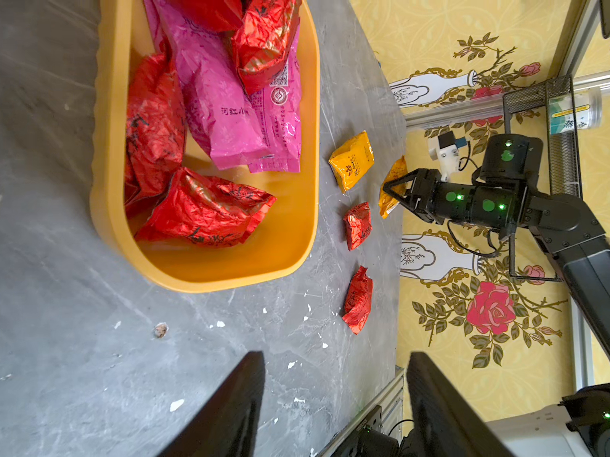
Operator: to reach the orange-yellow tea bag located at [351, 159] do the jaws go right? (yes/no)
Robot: yes
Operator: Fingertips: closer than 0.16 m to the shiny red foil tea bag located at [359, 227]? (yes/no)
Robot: no
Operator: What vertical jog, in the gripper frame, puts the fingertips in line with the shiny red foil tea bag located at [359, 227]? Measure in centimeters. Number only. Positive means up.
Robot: -11.1
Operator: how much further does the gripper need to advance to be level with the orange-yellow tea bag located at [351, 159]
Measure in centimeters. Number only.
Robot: 34.0
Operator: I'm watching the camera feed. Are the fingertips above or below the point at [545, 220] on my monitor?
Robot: below
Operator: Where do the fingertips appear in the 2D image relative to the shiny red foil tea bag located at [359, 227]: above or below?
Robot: below
